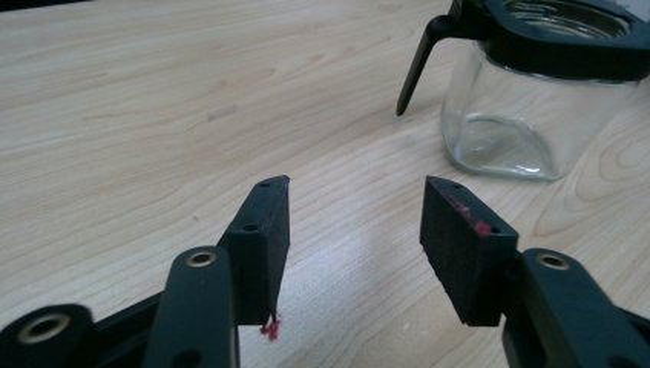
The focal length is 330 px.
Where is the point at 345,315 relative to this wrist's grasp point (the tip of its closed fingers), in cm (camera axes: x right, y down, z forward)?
(-0.1, 4.6, 2.4)

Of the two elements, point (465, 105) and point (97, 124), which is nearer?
point (465, 105)

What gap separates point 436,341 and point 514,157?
11.1 cm

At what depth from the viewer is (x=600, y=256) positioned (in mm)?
162

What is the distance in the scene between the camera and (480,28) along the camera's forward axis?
0.159m

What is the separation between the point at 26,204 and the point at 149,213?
6.3 cm

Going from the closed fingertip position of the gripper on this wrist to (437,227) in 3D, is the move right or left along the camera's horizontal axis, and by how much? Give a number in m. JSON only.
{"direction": "right", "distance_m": 0.022}

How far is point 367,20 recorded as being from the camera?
36.4 centimetres

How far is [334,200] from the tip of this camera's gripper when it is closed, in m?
0.067

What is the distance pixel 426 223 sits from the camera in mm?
103

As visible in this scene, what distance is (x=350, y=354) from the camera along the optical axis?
0.127m

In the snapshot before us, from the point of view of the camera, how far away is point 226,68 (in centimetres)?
27.4

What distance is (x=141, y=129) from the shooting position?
0.704 ft

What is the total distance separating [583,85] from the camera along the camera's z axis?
0.151 m

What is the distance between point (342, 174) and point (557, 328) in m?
0.148

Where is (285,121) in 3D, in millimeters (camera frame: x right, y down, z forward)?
(-27, -43, 227)

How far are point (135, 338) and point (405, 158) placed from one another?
6.86 inches

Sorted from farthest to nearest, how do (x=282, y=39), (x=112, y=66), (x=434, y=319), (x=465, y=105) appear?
(x=282, y=39), (x=112, y=66), (x=465, y=105), (x=434, y=319)

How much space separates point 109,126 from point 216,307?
210mm

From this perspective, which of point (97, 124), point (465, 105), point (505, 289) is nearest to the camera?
point (505, 289)

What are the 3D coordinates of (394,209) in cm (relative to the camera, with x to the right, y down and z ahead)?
(3.7, 1.3, 17.8)

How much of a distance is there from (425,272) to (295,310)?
0.202 feet

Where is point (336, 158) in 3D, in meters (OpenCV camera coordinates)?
(0.007, -0.016, 0.204)

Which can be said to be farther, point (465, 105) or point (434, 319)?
point (465, 105)

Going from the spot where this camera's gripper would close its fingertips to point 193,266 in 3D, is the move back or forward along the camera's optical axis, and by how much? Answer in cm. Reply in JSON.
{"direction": "back", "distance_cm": 4.8}

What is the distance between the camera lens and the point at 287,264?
0.500 ft

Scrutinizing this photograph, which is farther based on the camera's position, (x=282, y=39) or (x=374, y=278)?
(x=282, y=39)
